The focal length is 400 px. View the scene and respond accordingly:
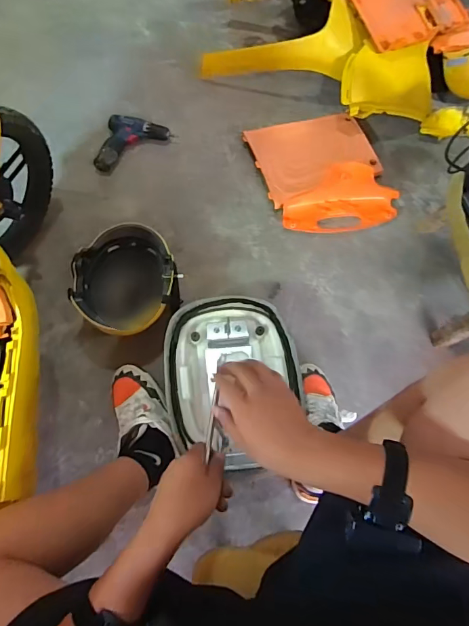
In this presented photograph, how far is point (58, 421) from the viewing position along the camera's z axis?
0.874 metres

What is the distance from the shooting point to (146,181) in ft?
3.587

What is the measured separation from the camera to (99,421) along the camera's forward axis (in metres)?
0.882

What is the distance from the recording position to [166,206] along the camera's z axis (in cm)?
107.8

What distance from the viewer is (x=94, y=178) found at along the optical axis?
1072 mm

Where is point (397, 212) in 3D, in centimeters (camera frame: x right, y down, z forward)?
(44.6, -27.7, 111.3)

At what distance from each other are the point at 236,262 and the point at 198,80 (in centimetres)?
63.0

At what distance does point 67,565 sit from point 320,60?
1238 millimetres

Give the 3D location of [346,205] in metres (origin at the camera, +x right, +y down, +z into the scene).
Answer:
(0.301, -0.290, 1.087)

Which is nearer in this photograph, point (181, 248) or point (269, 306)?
point (269, 306)

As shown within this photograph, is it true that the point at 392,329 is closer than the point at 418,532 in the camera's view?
No

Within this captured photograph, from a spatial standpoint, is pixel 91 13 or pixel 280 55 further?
pixel 91 13

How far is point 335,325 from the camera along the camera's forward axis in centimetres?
98.0

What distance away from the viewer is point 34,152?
2.922ft

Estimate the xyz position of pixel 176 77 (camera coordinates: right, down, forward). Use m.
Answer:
(-0.183, -0.743, 1.228)

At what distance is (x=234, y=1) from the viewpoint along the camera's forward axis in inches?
51.11

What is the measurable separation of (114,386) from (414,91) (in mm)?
1132

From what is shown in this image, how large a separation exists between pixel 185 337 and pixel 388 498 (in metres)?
0.523

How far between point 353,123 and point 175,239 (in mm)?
614

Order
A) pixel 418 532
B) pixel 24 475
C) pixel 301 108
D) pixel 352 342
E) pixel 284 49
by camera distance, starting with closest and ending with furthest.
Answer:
pixel 418 532, pixel 24 475, pixel 352 342, pixel 284 49, pixel 301 108

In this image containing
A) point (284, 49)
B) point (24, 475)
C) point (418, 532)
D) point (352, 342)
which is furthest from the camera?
point (284, 49)

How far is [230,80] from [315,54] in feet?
0.812

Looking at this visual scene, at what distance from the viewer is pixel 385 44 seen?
105.3 cm
